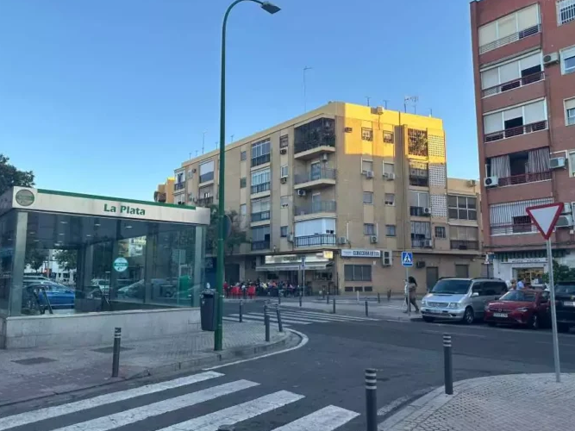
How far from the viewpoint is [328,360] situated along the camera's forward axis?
35.5 feet

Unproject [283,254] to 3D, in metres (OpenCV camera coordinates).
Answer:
(-0.42, 3.76, 49.43)

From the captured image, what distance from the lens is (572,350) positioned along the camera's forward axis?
42.8ft

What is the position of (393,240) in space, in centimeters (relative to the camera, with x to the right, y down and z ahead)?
(985, 229, 4829)

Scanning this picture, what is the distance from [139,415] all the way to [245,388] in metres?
2.01

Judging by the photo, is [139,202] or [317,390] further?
[139,202]

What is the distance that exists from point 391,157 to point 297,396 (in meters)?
43.3

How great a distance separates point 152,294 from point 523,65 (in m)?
25.3

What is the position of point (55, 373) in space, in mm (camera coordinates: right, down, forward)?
(-4117, 2808, 9020)

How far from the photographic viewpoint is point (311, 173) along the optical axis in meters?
48.0

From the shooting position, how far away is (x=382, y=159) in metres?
48.5

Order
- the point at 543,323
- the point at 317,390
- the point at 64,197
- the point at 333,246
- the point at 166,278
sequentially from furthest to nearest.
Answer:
1. the point at 333,246
2. the point at 543,323
3. the point at 166,278
4. the point at 64,197
5. the point at 317,390

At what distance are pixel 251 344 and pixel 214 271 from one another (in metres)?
42.8

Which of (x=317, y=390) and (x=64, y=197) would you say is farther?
(x=64, y=197)

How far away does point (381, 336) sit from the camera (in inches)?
608

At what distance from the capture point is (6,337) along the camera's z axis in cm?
1161

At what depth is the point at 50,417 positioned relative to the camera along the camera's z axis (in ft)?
21.2

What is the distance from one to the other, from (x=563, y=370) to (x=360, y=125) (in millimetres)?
39104

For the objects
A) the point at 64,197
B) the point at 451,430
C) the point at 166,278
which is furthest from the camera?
the point at 166,278

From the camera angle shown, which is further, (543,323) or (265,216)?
(265,216)

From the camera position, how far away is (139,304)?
14.5 metres

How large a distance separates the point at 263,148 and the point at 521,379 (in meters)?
45.6

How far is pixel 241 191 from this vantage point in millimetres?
55243
